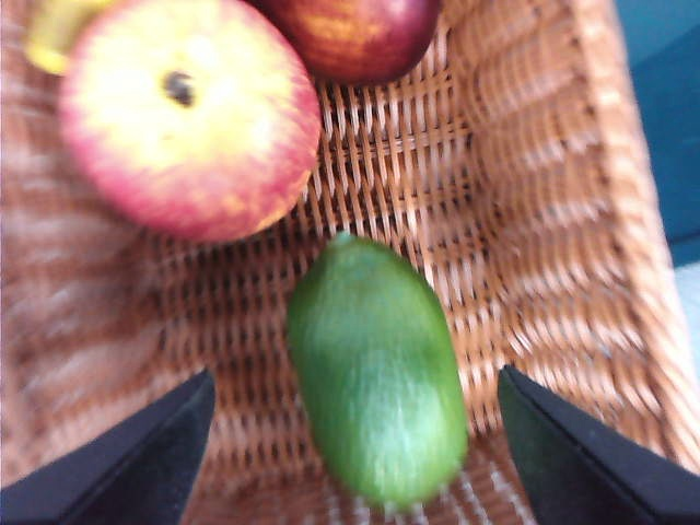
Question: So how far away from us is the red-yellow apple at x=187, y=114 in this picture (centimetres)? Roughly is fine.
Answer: The depth is 12 cm.

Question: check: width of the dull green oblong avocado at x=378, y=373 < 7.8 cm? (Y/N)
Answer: Y

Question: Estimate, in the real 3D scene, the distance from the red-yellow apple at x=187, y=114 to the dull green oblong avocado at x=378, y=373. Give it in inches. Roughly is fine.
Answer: Around 3 in.

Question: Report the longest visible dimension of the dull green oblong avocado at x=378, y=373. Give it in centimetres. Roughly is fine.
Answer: I make the dull green oblong avocado at x=378, y=373 about 8 cm.

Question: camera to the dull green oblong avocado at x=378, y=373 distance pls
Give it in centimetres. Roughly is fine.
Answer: 14 cm, roughly.

